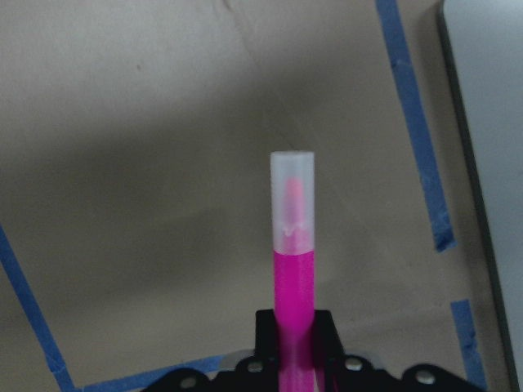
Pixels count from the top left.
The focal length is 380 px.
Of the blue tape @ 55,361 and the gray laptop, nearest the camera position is the gray laptop.
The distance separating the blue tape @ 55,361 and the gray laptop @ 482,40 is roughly 0.294 metres.
